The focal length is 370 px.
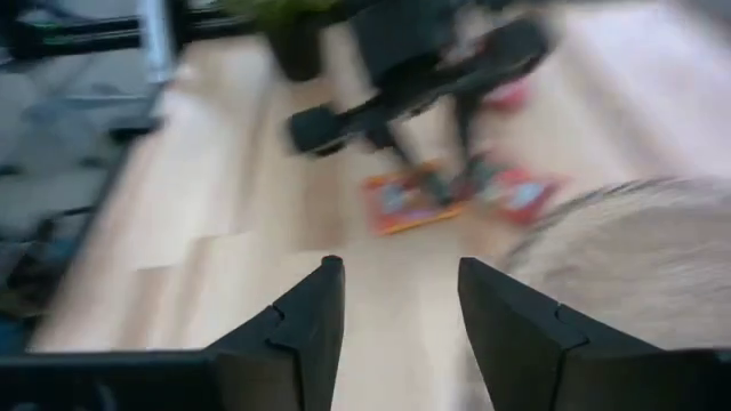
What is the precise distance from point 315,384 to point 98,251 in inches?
13.11

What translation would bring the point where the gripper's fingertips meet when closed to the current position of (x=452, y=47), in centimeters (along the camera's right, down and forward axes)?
(4.0, -11.3, 10.9)

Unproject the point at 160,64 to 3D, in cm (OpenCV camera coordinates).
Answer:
(-27.6, -19.2, 49.2)

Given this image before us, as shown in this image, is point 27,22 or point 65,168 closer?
point 65,168

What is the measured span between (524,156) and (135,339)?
35.9 cm

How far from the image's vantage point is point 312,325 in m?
0.067

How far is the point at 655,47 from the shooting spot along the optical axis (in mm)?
450

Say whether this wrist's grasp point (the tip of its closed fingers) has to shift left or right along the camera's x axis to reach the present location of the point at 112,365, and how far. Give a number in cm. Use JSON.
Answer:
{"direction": "left", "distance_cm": 3.5}

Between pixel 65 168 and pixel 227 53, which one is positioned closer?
pixel 65 168

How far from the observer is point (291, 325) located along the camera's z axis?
66 millimetres

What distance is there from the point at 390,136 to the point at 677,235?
0.767ft

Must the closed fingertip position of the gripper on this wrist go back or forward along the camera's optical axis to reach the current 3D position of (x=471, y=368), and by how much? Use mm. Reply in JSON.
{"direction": "forward", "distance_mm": 124}

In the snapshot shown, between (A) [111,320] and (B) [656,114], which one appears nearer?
(A) [111,320]

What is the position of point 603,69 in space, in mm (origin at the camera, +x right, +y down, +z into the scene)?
(278, -163, 432)

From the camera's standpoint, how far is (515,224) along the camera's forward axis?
11.91 inches

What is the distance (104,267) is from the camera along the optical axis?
0.308 meters

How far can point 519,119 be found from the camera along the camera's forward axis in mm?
387

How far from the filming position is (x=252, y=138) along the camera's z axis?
401 millimetres

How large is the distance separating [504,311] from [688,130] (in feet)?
1.340

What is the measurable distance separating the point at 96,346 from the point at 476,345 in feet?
0.947

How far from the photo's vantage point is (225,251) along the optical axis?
30.9cm

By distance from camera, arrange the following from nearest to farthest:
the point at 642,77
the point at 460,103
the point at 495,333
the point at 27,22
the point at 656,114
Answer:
the point at 495,333 < the point at 460,103 < the point at 656,114 < the point at 642,77 < the point at 27,22

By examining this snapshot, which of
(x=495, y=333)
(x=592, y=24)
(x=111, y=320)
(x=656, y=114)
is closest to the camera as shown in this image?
(x=495, y=333)

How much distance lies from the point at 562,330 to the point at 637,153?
36.2 cm

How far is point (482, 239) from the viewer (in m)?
0.298

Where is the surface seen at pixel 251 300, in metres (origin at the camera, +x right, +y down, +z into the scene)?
(-0.087, 0.070, 0.279)

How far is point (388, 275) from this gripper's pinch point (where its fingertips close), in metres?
0.177
